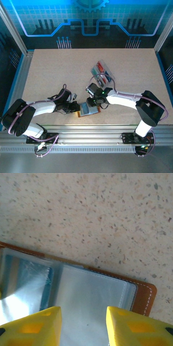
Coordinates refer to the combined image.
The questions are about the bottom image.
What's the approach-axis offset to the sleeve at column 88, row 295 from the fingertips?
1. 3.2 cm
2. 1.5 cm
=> 1.
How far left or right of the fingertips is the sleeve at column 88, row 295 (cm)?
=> right by 0.5 cm
